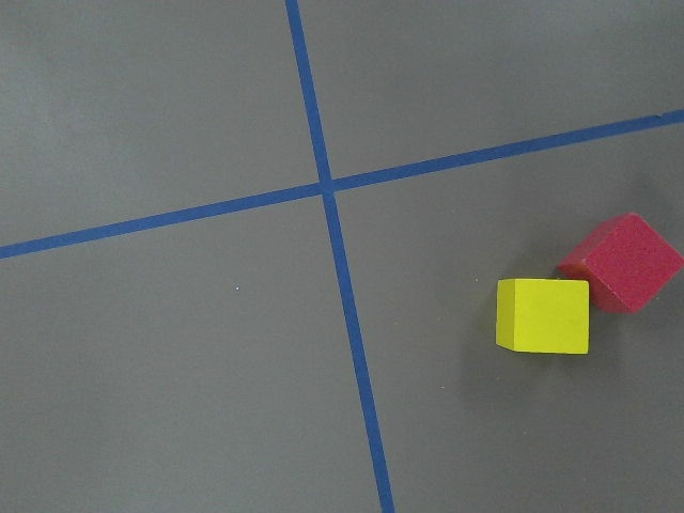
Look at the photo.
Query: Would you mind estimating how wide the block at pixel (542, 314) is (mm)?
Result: 62
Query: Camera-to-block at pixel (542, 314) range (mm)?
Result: 333
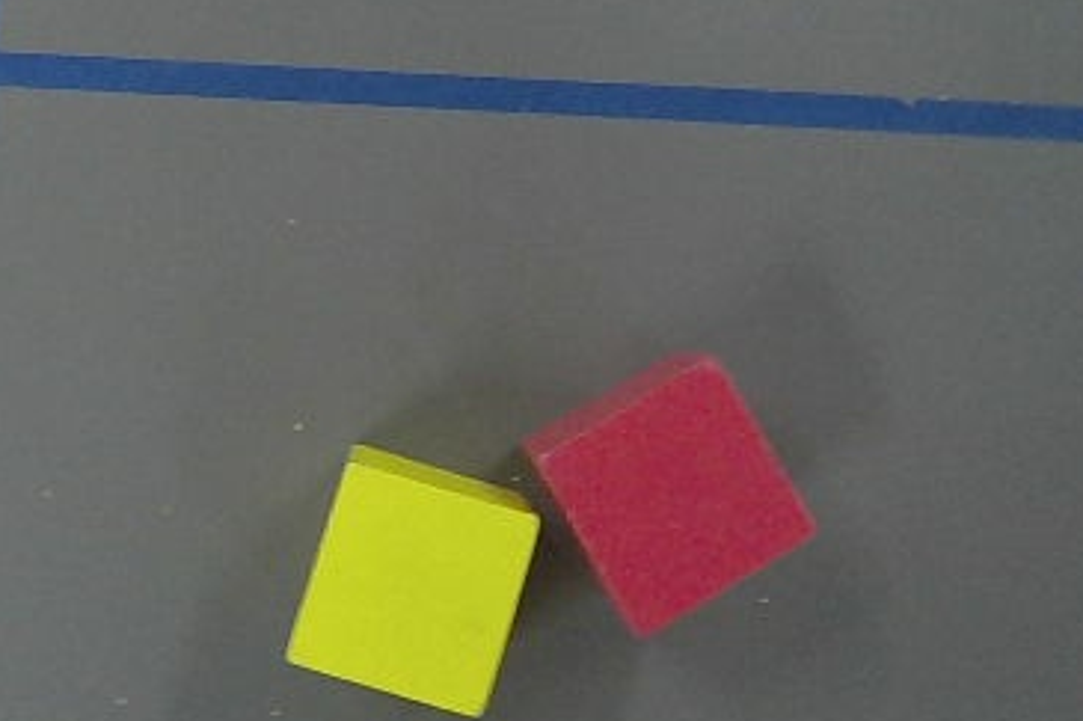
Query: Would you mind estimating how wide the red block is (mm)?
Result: 49
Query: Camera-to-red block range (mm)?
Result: 320
